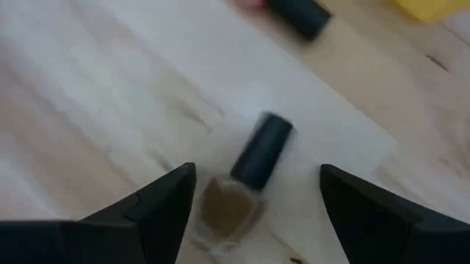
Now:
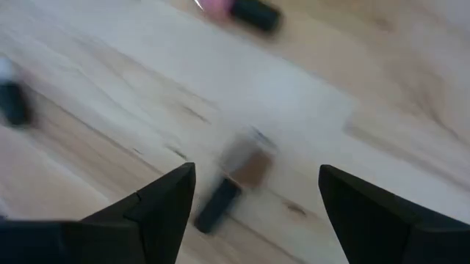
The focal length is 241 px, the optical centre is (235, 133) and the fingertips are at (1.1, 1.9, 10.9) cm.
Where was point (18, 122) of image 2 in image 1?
out of view
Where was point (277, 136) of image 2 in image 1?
[292, 164]
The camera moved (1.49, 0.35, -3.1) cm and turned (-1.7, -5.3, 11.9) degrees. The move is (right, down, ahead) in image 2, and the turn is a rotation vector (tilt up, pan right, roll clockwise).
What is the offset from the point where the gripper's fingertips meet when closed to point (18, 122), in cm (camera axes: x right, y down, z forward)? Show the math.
Same point in image 1: out of view, so can't triangulate
Depth ~ 16.2 cm
Right of the camera ~ -14.8 cm
Down from the camera ~ -0.7 cm
Offset = (right, down, depth) - fingertips = (-14.8, -0.7, 16.2) - (1.1, 1.9, 10.9) = (-15.9, -2.6, 5.3) cm
If I closed now, would that point be between the fingertips? no
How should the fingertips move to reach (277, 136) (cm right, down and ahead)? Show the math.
Same point in image 1: (292, 164)
Lens distortion: small
Corrected for the turn = (292, 164) rotated by (1.7, 5.3, -11.9) degrees = (320, 143)
Disparity in x = 320 - 277 = 43 px
Pixels from centre = 320 - 235 = 85 px
Depth = (focal length * move right - pixels from centre * move ahead) / disparity = (241 * 1.49 - 85 * (-3.1)) / 43 = (359.09 - (-263.5)) / 43 = 622.59 / 43 = 14.5 cm
Right of the camera = (x - centre x) * depth / focal length = (277 - 235) * 14.5 / 241 = 2.5 cm
Down from the camera = (y - centre y) * depth / focal length = (136 - 133) * 14.5 / 241 = 0.2 cm
Offset = (right, down, depth) - fingertips = (2.5, 0.2, 14.5) - (1.1, 1.9, 10.9) = (1.4, -1.7, 3.6) cm
If I closed now, would that point be between the fingertips? no
